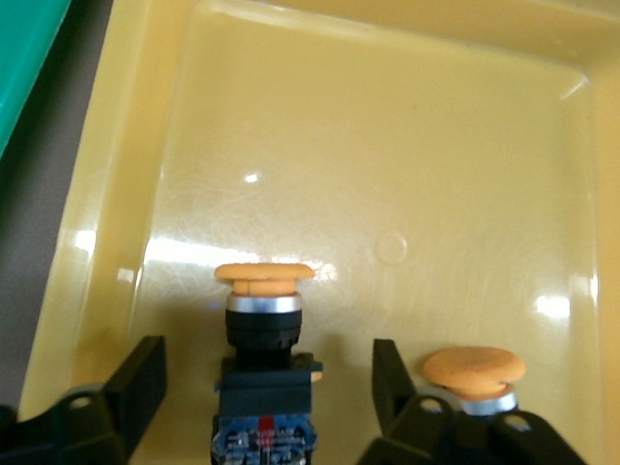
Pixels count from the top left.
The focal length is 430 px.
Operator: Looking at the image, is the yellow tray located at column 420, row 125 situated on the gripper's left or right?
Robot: right
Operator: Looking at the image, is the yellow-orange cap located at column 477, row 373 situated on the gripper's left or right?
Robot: right
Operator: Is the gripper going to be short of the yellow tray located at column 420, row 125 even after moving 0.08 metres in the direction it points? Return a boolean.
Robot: false
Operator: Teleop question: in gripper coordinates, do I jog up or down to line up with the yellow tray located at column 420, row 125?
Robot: up
